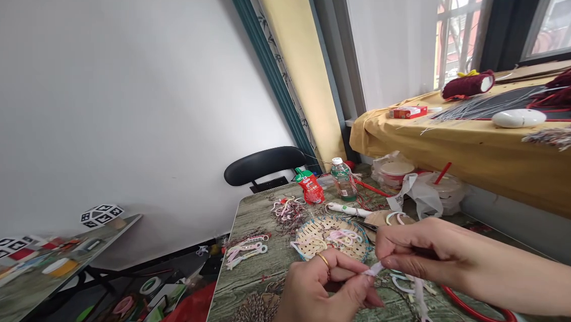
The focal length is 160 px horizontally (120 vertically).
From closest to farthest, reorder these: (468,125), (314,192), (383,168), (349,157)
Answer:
(468,125)
(383,168)
(314,192)
(349,157)

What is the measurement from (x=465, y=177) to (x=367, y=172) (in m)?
0.368

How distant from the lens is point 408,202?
48.1cm

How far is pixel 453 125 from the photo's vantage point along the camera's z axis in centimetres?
31.3

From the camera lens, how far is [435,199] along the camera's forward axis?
363 mm

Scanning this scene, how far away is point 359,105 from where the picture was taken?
1.904 feet

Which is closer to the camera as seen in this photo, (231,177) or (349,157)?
(349,157)

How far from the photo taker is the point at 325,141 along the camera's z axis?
713mm

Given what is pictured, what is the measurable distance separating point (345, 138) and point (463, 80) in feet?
1.303

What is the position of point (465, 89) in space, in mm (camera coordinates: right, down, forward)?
(508, -268, 432)

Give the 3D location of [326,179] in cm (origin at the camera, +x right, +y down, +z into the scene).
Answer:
(19.5, 11.7, 75.1)

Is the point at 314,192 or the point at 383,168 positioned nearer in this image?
the point at 383,168

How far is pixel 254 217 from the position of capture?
0.649m

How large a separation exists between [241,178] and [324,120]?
607mm

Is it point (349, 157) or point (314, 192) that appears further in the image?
point (349, 157)

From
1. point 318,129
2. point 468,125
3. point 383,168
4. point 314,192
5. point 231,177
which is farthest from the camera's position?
point 231,177

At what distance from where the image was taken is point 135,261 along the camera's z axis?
4.221 feet

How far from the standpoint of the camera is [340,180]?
20.27 inches

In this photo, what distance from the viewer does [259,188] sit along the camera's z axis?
109.9 centimetres

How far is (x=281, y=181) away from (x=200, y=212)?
656 millimetres

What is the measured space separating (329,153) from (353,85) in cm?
37.4

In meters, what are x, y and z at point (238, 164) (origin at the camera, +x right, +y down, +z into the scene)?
(-0.257, 0.024, 0.874)

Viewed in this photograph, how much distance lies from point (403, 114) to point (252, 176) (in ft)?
2.633
